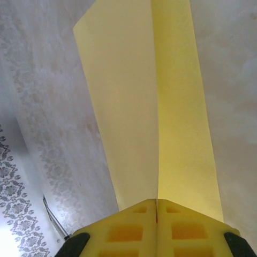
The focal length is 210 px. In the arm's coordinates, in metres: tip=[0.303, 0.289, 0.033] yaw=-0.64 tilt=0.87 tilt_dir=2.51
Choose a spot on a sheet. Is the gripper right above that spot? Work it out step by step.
Sheet: at (144, 107)
Spot straight below the gripper: (171, 199)
Offset right in the picture ≈ -0.017 m
Offset up in the picture ≈ 0.042 m
Picture right, in the arm's axes = (cos(yaw), sin(yaw)) = (cos(-0.64), sin(-0.64)) = (0.802, -0.597)
Picture up, in the arm's axes = (-sin(yaw), cos(yaw)) = (0.597, 0.802)
Move = offset right × picture right + offset up × picture up = -0.017 × (0.802, -0.597) + 0.042 × (0.597, 0.802) = (0.011, 0.044) m
Goal = tip + move = (0.303, 0.289) + (0.011, 0.044) = (0.314, 0.333) m
Length of the move = √(0.011² + 0.044²) = 0.045 m
Lined up (within 0.02 m)? 0.045 ≥ 0.02, so no
